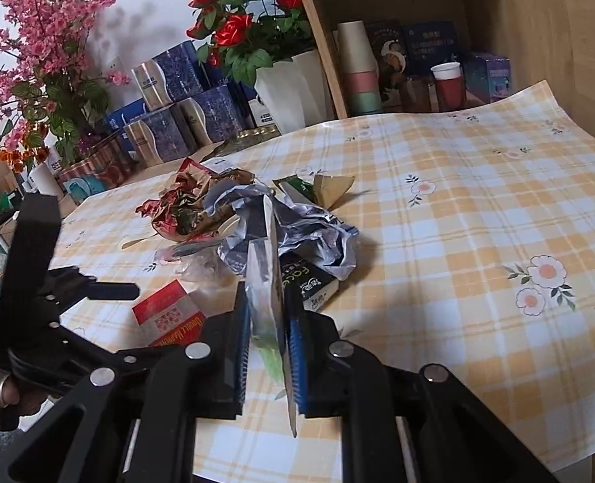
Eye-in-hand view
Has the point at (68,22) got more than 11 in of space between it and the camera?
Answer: yes
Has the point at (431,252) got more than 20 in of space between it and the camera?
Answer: no
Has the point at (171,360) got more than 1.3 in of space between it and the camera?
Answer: yes
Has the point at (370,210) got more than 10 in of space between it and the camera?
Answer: yes
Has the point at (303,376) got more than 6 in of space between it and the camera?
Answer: no
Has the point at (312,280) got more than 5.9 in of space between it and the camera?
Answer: yes
